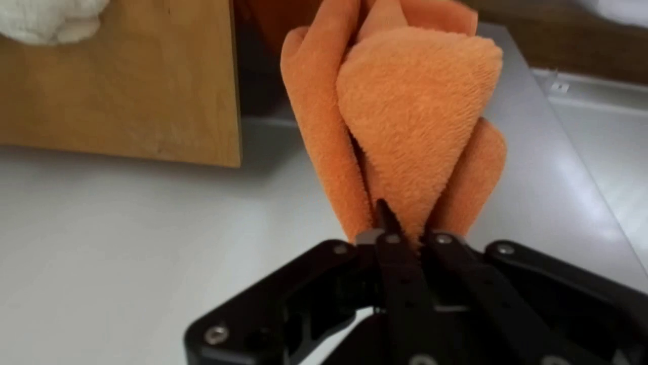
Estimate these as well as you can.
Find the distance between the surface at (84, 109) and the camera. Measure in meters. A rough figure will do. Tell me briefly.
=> It's roughly 0.56 metres from the lens.
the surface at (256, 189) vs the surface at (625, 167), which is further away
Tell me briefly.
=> That would be the surface at (625, 167).
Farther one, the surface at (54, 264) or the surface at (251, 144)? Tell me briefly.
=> Farther: the surface at (251, 144)
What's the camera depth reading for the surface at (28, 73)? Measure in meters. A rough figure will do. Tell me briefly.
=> Maybe 0.52 metres.
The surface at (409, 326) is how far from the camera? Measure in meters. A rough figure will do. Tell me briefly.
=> About 0.08 metres.
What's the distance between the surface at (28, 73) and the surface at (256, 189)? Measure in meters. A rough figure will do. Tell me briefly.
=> That's roughly 0.37 metres.
